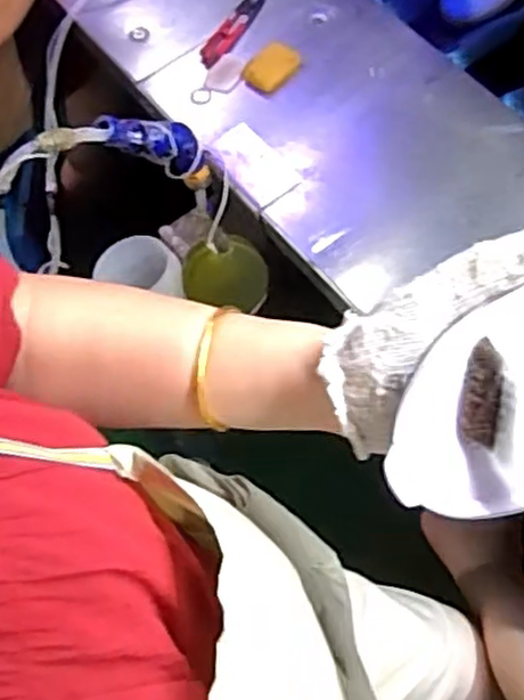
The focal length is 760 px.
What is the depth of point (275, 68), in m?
0.694
